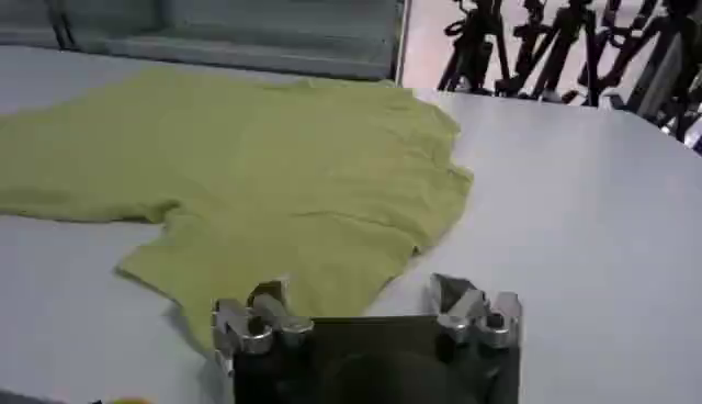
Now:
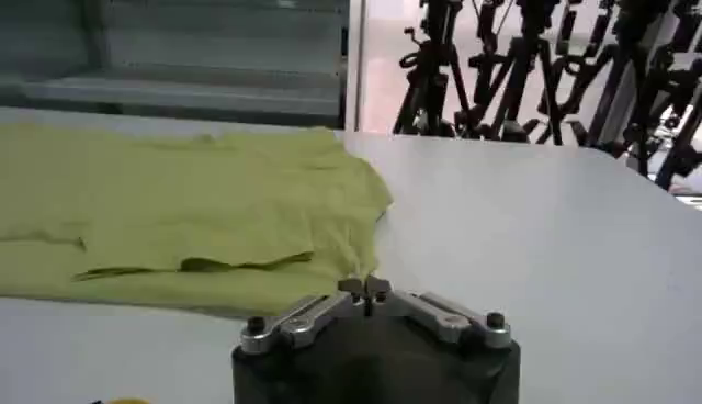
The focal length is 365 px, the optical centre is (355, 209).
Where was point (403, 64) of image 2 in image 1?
[448, 32]
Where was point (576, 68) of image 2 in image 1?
[621, 41]
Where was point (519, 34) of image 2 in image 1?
[566, 4]
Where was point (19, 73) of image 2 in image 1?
[104, 30]
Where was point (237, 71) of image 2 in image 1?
[290, 34]
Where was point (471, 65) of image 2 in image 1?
[515, 34]
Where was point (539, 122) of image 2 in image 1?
[578, 94]
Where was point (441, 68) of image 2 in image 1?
[486, 37]
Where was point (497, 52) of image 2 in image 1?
[543, 22]
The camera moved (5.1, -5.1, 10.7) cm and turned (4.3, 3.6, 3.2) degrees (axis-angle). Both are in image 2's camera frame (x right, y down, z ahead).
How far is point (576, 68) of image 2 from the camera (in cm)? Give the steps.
Same point in image 1: (621, 41)
Lens distortion: small
Without the rotation = (621, 41) rotated by (-4.3, -3.6, -3.2) degrees = (572, 66)
Disparity in x = 572 − 576 = -4 px, too small to triangulate
Depth ≈ 117.0 cm
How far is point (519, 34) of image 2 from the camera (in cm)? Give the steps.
Same point in image 1: (566, 4)
Lens distortion: small
Without the rotation = (566, 4) rotated by (-4.3, -3.6, -3.2) degrees = (519, 34)
Disparity in x = 519 − 519 = 0 px, too small to triangulate
Depth ≈ 106.2 cm
